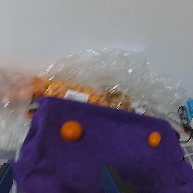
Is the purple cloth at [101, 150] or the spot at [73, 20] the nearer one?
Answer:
the purple cloth at [101, 150]
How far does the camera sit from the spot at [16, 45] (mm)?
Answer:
393 mm
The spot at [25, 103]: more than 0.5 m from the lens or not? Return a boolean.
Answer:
false
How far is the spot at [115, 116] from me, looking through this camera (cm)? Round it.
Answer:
39 cm
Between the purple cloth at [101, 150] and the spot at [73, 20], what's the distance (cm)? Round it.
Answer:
33 cm
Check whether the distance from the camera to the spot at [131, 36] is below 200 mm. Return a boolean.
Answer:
false
